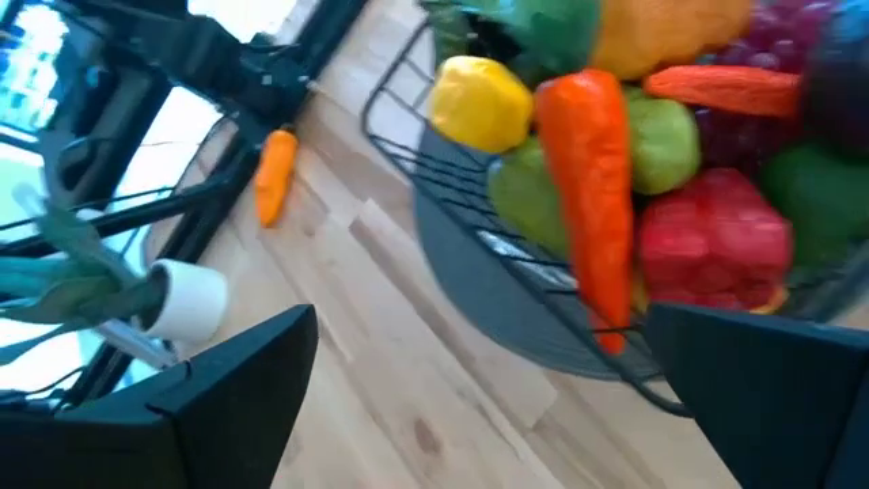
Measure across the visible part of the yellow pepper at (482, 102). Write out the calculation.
Real size ≈ 4.8 cm
Endpoints: (468, 146), (496, 62)
Apparent size = √((496 - 468)² + (146 - 62)²) = 89 px
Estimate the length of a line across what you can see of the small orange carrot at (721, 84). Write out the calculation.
Real size ≈ 1.9 cm
Endpoints: (719, 108), (724, 67)
Apparent size = √((724 - 719)² + (108 - 67)²) = 41 px
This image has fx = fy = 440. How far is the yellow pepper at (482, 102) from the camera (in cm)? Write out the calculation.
Depth = focal length · real size / apparent size = 440 · 4.8 / 89 = 23.7 cm
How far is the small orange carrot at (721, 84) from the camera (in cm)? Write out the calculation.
Depth = focal length · real size / apparent size = 440 · 1.9 / 41 = 20.4 cm
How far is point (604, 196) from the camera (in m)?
0.197
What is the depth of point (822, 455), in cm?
6.4
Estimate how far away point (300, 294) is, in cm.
49.4
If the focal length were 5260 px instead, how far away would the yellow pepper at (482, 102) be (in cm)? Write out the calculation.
Depth = focal length · real size / apparent size = 5260 · 4.8 / 89 = 283.7 cm
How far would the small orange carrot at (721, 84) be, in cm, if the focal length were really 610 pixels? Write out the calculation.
Depth = focal length · real size / apparent size = 610 · 1.9 / 41 = 28.3 cm
